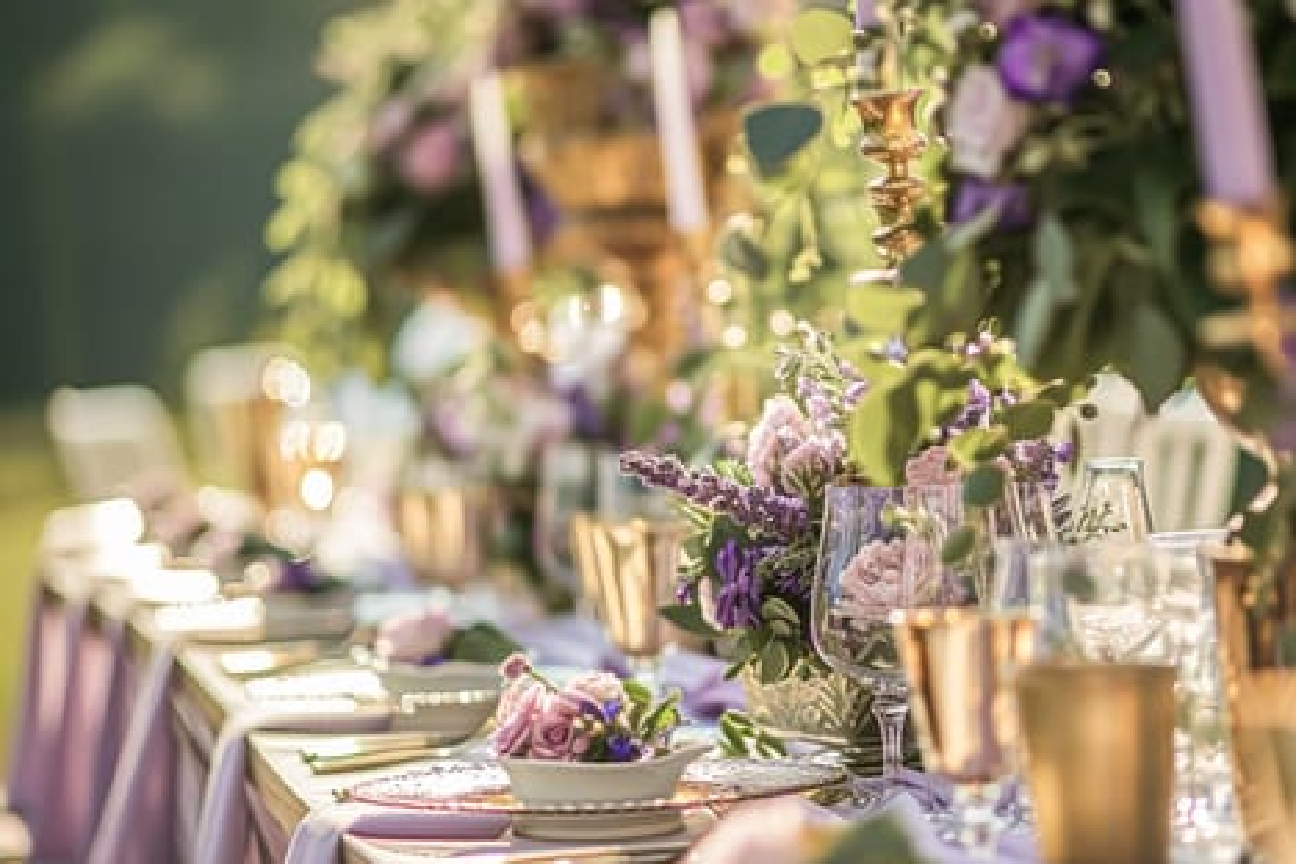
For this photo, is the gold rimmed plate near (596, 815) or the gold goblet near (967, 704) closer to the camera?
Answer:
The gold goblet.
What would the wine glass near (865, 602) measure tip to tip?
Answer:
Approximately 19 centimeters.
